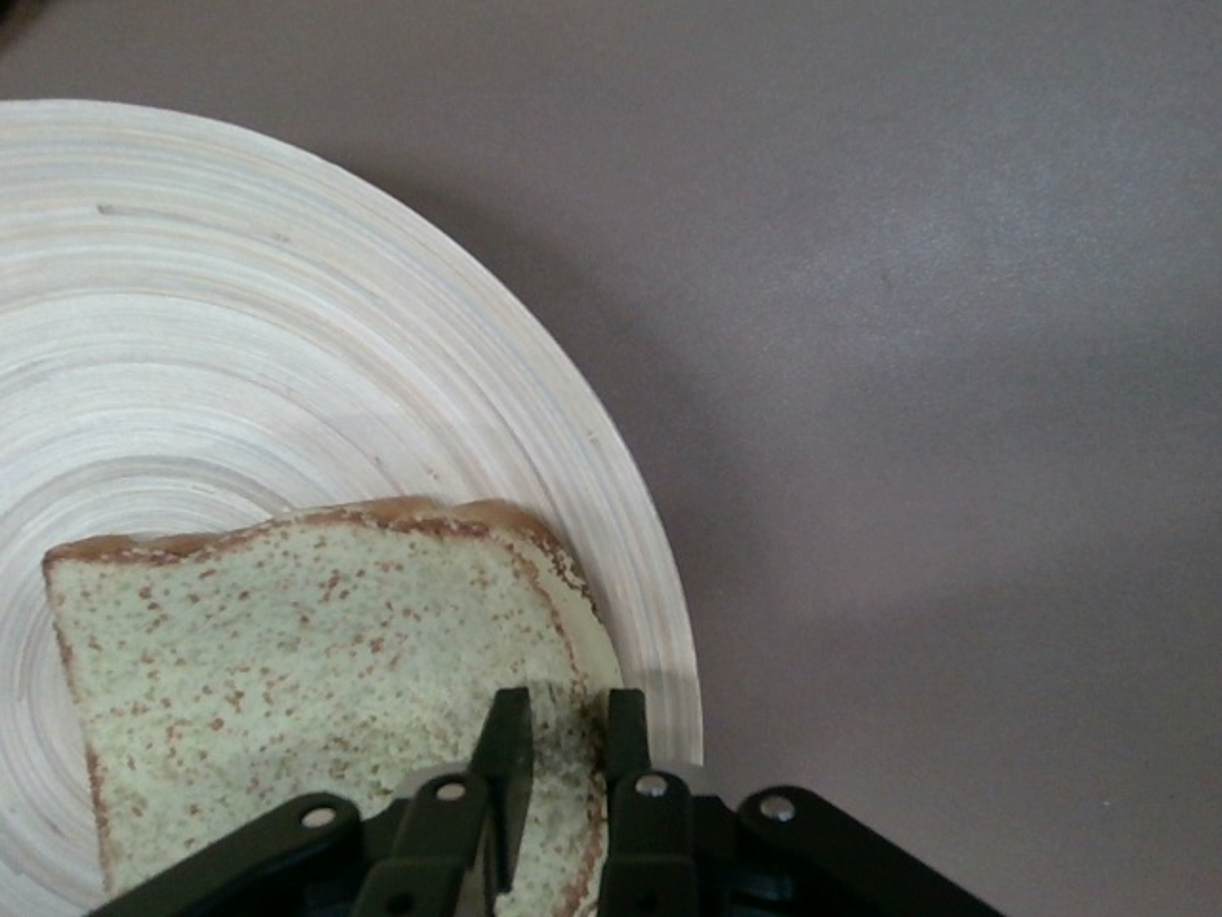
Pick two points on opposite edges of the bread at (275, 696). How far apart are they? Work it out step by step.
True size: about 11.8 cm
Endpoints: (71, 687), (599, 712)
Size in the image = sqrt((599 - 71)^2 + (712 - 687)^2) = 529 px
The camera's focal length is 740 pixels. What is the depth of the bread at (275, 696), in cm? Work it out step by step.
Depth = focal length * true size / size in the image = 740 * 11.8 / 529 = 16.5 cm
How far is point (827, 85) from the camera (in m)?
0.197
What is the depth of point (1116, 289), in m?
0.195
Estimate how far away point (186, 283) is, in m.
0.179
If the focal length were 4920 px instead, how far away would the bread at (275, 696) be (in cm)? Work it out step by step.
Depth = focal length * true size / size in the image = 4920 * 11.8 / 529 = 109.7 cm
